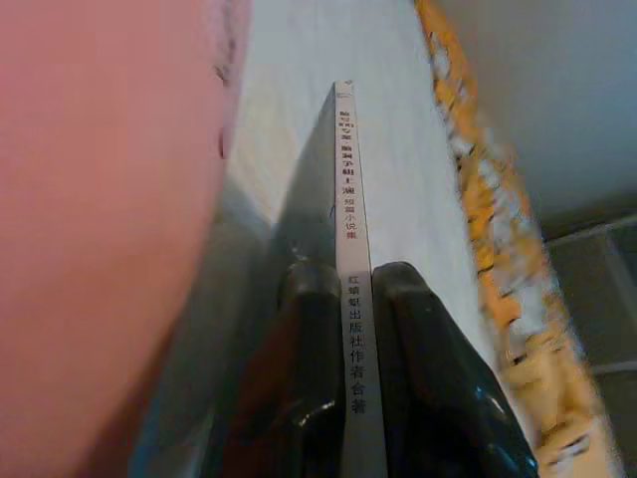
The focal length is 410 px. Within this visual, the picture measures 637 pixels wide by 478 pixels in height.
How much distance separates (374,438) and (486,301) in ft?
2.072

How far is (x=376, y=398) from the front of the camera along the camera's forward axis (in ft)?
0.229

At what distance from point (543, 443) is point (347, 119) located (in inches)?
25.67

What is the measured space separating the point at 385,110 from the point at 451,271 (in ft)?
0.840

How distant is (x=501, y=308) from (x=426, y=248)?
211mm

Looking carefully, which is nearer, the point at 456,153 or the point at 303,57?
the point at 303,57

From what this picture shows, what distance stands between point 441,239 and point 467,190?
24.6cm

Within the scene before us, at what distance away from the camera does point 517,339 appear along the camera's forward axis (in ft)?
1.979

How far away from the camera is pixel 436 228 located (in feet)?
1.968

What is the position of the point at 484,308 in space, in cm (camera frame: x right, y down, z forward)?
(25.6, 10.6, 63.4)

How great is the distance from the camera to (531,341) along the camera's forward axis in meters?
0.600

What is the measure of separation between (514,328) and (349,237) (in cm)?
61.5

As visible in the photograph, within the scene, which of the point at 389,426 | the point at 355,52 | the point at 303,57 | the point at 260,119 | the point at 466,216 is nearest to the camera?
the point at 389,426

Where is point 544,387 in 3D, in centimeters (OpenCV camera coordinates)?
(34.2, 22.5, 61.6)

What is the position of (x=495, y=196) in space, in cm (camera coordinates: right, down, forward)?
(42.5, -10.7, 98.7)

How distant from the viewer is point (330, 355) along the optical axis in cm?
6.4

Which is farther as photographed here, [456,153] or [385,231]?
[456,153]

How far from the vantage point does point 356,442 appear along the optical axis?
6.6 centimetres

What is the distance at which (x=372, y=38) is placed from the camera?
2.212 feet

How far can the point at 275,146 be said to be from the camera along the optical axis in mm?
341

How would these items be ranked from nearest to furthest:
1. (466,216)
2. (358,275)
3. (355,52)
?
(358,275) < (355,52) < (466,216)

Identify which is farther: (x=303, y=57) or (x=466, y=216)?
(x=466, y=216)

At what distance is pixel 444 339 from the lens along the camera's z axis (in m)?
0.065
